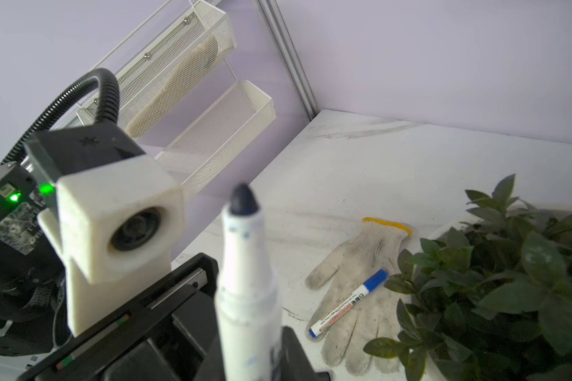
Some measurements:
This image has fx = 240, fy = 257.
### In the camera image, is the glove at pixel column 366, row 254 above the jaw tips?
Yes.

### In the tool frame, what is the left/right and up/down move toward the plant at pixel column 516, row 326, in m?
Move 0.157 metres right and 0.036 metres down.

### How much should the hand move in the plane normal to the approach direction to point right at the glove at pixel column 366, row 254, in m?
Move 0.185 metres right and 0.149 metres down.

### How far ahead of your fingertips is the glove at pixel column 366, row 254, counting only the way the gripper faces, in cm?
I'd say 24.2 centimetres.

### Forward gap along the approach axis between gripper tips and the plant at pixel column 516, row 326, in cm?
Estimated 3.1 centimetres.

